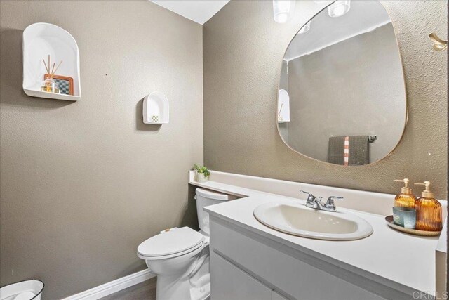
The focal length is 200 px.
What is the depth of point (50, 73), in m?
1.342
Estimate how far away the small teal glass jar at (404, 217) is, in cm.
79.8
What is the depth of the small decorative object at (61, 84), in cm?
143.8
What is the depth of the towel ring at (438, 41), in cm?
58.7
